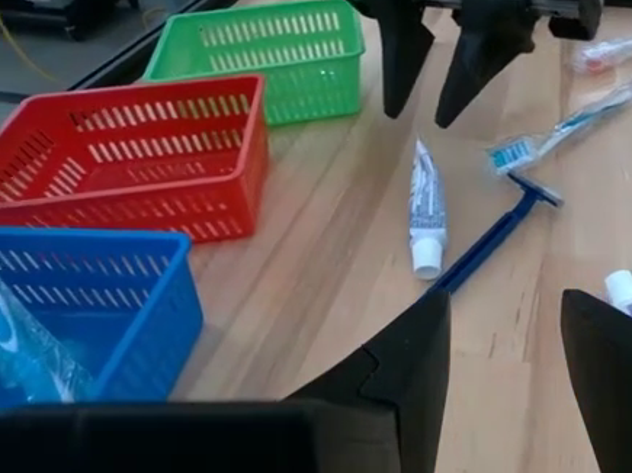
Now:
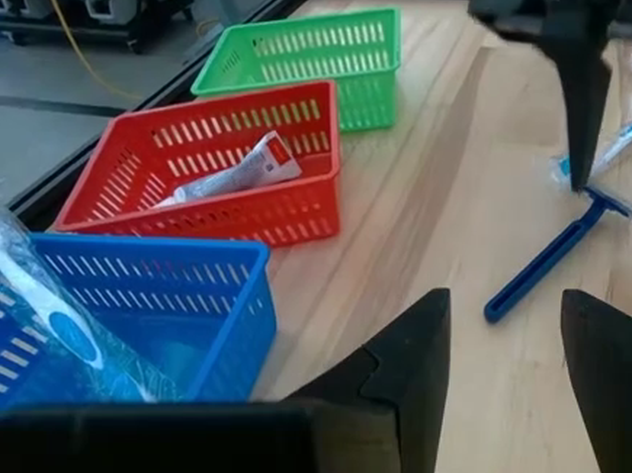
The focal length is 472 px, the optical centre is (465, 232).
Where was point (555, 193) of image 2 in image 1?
[490, 185]
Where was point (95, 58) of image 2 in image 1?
[29, 44]
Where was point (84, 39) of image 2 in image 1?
[17, 23]
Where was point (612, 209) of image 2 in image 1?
[542, 200]
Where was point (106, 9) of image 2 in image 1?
out of view
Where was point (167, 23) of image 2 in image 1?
[110, 10]
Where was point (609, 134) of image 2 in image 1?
[543, 129]
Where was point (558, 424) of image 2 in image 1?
[482, 410]
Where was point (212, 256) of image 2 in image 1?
[128, 247]
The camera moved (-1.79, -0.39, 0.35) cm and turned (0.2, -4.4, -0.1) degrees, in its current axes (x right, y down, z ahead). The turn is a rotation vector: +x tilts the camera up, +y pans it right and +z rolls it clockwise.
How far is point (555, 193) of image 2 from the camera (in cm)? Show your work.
Same point in image 1: (490, 185)
Lens distortion: small
With the camera's turn undone = (490, 185) rotated by (-0.2, 4.4, 0.1) degrees = (527, 186)
Parallax in x = 527 − 555 = -28 px
Pixels from centre = 527 − 465 = 62 px
Depth = (focal length × move right − pixels from centre × move ahead) ÷ parallax = (472 × (-1.79) − 62 × 0.35) ÷ (-28) = (-844.88 − 21.7) ÷ (-28) = -866.58 ÷ (-28) = 30.9 cm
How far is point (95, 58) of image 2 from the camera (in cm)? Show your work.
Same point in image 1: (29, 44)
Lens distortion: small
With the camera's turn undone = (29, 44) rotated by (-0.2, 4.4, 0.1) degrees = (93, 57)
Parallax in x = 93 − 95 = -2 px, too small to triangulate
Estimated depth ≈ 248.2 cm
